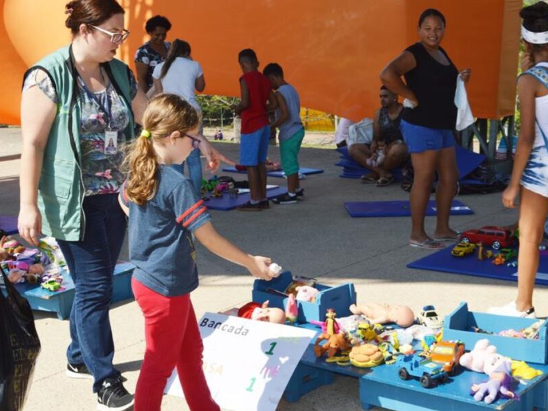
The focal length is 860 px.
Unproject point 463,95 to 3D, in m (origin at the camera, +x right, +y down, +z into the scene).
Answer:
(1.56, -0.91, 7.09)

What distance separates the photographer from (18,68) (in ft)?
49.1

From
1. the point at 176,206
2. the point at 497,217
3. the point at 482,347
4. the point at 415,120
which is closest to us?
the point at 176,206

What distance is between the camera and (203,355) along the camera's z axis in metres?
4.36

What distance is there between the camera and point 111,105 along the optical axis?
419 centimetres

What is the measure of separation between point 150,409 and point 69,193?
1.12 metres

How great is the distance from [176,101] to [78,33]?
82 cm

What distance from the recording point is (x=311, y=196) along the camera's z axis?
403 inches

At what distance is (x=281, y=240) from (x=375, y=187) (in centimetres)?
308

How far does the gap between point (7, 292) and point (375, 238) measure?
5.03 metres

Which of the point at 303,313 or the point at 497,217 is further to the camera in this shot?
the point at 497,217

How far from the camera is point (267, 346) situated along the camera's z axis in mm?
4226

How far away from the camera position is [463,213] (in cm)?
896

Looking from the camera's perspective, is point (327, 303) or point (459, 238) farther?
point (459, 238)

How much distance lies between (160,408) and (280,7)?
8.80 metres

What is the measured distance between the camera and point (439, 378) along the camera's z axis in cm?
391

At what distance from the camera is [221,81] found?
42.5 feet

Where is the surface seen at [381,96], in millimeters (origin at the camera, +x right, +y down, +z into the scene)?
(1343, -1364, 10760)

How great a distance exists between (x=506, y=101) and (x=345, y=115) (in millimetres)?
2070

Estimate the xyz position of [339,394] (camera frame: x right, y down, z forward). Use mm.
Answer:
(331, 954, 4325)

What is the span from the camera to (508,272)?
21.1 feet

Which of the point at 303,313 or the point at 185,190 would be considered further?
the point at 303,313

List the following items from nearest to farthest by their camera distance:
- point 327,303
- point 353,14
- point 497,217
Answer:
point 327,303
point 497,217
point 353,14
